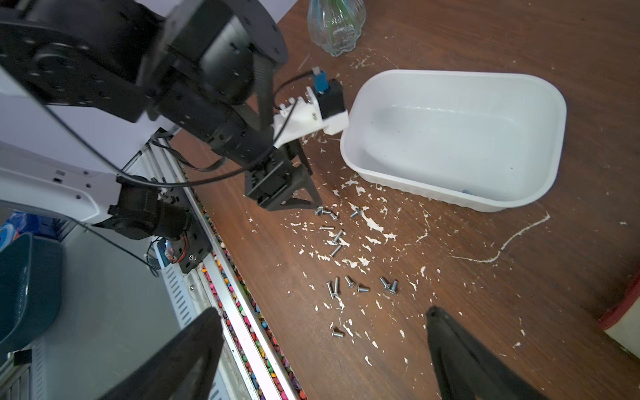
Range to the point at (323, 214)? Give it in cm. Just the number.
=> 37.3
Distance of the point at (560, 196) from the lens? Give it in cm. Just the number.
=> 27.3
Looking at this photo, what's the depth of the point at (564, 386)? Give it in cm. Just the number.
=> 22.5
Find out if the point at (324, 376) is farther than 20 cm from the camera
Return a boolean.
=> True
